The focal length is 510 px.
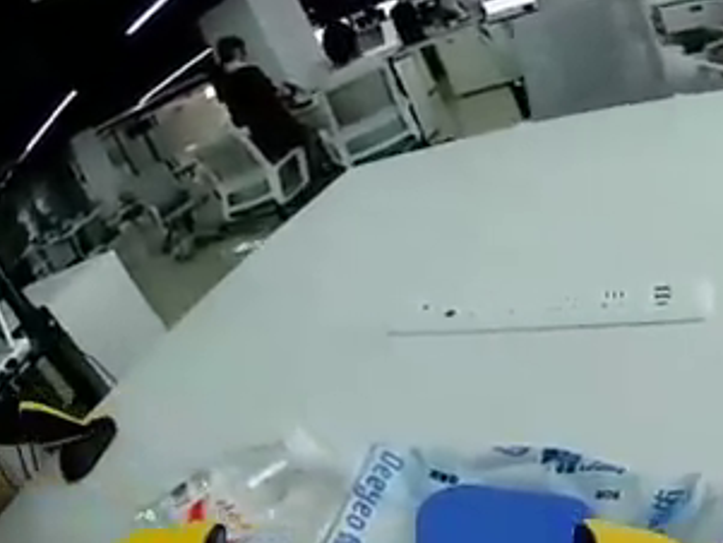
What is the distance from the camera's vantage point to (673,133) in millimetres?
613

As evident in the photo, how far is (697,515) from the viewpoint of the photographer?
182 millimetres

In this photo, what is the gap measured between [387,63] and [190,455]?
281.1cm

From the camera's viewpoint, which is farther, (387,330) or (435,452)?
(387,330)

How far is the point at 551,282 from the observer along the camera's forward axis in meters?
0.451

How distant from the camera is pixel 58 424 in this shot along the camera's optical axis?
0.270 m

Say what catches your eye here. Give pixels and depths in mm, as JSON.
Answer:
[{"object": "bottle", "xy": [222, 491], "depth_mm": 317}]

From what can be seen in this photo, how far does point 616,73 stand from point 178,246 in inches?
159.55

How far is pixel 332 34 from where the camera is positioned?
2.783m

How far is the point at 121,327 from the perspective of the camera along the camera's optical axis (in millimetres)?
1992

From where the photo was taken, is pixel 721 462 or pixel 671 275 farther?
pixel 671 275

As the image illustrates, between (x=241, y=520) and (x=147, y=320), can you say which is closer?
(x=241, y=520)

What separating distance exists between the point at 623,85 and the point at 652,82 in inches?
3.70

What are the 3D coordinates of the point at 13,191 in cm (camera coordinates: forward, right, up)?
(465.6, -390.4, 94.9)

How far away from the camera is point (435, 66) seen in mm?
5217

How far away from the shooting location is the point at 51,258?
4760mm

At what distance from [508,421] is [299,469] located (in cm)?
15.4

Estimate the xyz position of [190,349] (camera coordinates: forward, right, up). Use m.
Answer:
(0.690, -0.244, -0.109)
